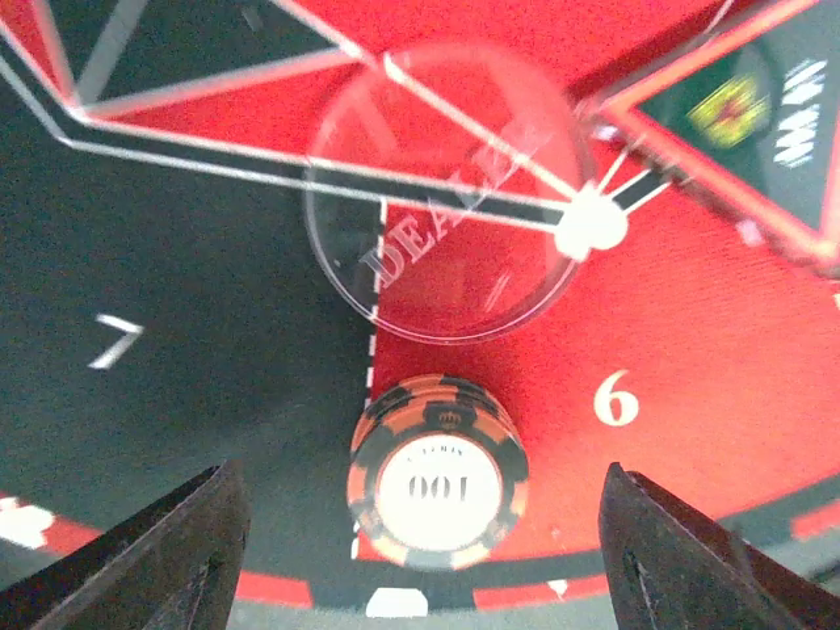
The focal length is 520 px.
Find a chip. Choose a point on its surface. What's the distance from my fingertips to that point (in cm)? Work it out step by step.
Where the fingertips would meet: pixel (424, 495), depth ≈ 9.6 cm
Chip: pixel (439, 469), depth ≈ 11.1 cm
Forward = object depth - fingertip depth = 11.1 - 9.6 = 1.5 cm
Right of the fingertips ≈ 0.3 cm
Down from the fingertips ≈ 0.0 cm
Total distance = √(forward² + right² + down²) = √(1.5² + 0.3² + 0.0²) = 1.5 cm
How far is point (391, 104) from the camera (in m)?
0.106
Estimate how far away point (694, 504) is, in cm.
13.0
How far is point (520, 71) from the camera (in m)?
0.107
